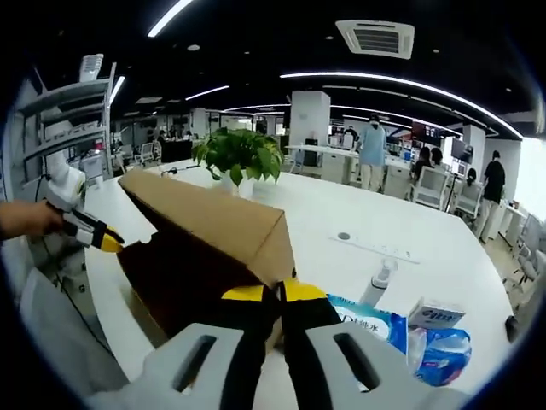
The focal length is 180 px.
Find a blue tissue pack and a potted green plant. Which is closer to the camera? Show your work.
Blue tissue pack: pixel (389, 326), depth: about 18.1 cm
Potted green plant: pixel (237, 157), depth: about 62.6 cm
Compare the depths: 18.1 < 62.6
Answer: blue tissue pack
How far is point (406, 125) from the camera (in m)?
4.552
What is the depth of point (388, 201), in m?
0.794
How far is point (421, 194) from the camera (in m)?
1.795
